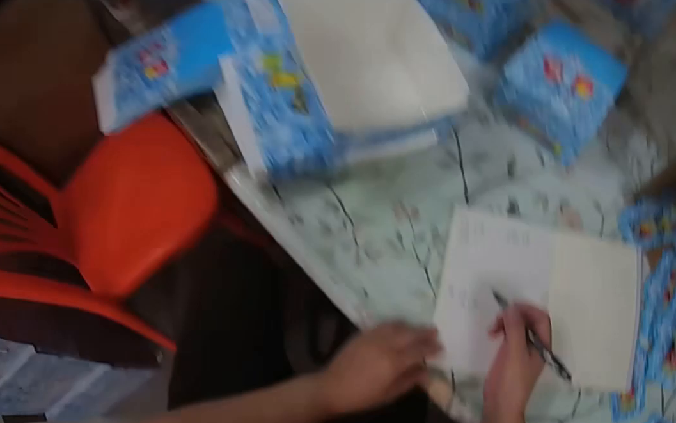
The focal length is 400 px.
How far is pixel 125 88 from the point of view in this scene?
1.724 ft

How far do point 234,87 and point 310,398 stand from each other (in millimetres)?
400

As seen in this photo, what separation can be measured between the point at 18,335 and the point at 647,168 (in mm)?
1187

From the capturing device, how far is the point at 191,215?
0.70 meters

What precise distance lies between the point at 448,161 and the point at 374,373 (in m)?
0.30

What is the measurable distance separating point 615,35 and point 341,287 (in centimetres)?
75.2

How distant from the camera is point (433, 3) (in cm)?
56.5

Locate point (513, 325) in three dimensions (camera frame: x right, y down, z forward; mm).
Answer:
(178, 117, 364)

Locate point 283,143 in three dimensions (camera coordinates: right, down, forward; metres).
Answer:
(-0.068, -0.084, 0.480)

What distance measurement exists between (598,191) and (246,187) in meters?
0.51

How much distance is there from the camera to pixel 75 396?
0.75 meters

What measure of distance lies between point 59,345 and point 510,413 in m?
0.81

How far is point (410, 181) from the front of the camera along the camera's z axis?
51.5cm

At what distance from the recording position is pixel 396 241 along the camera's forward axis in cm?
48.8

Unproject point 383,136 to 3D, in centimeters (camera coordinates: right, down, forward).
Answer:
(4.8, -7.9, 41.0)

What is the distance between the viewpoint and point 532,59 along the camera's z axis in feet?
1.61

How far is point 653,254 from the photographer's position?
1.471ft

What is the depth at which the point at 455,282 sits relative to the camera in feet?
1.50
